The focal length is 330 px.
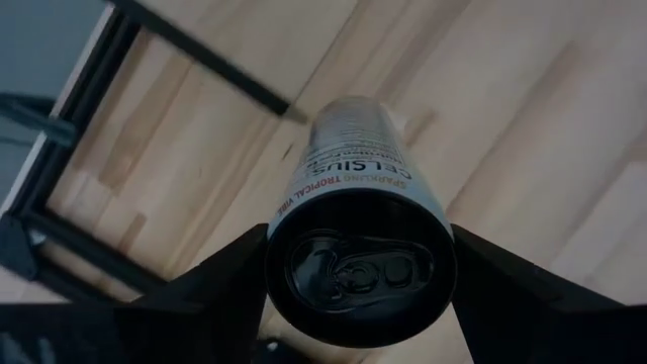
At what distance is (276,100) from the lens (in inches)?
7.06

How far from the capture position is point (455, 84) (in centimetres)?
34.9

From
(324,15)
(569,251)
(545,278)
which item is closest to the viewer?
(545,278)

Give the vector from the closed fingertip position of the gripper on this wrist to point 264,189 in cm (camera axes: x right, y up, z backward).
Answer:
(-7.9, 1.4, -25.9)

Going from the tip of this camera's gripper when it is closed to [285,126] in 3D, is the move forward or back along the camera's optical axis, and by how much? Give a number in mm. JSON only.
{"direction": "forward", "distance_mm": 249}

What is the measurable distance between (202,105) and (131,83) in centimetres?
8.0

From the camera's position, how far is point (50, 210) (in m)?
0.373

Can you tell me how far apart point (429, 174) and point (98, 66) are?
36.8 cm

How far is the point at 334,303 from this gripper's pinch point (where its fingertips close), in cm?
2.5

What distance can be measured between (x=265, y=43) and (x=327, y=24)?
41 mm

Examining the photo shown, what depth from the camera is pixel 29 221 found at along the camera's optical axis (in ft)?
1.173

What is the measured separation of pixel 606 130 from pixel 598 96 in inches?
1.52

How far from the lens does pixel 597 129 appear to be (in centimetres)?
35.4

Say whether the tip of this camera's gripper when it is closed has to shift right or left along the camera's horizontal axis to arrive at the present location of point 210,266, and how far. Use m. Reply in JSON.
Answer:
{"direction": "left", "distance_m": 0.036}

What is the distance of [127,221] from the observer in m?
0.376

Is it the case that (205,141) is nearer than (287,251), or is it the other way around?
(287,251)

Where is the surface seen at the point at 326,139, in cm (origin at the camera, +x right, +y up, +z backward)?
(0.0, 1.8, -12.8)

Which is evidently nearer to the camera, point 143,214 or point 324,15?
point 324,15

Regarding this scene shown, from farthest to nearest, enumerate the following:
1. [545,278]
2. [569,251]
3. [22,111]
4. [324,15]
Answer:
1. [569,251]
2. [22,111]
3. [324,15]
4. [545,278]

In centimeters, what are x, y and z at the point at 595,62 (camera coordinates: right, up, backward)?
(28.7, 13.1, -34.4)

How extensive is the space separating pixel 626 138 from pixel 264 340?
0.466m

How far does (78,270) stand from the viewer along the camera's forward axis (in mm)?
382

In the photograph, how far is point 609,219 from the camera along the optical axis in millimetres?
369

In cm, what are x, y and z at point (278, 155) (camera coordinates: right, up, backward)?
(-5.2, 3.3, -36.3)

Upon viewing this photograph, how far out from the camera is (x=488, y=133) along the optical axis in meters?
0.357

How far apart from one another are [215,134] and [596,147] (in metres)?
0.421
